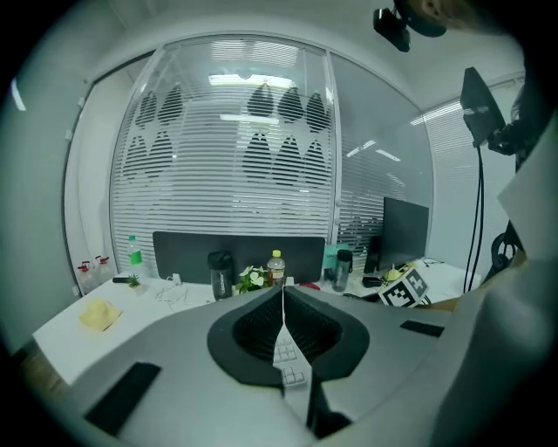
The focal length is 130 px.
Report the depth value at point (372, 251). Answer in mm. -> That's 667 millimetres.
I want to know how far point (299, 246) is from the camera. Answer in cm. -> Estimated at 57.7 centimetres.
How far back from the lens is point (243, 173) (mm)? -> Around 575 millimetres.
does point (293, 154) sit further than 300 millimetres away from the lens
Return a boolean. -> True
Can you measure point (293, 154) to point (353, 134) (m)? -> 0.406 metres or so.
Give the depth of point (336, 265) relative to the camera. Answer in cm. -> 56.9 centimetres or so.
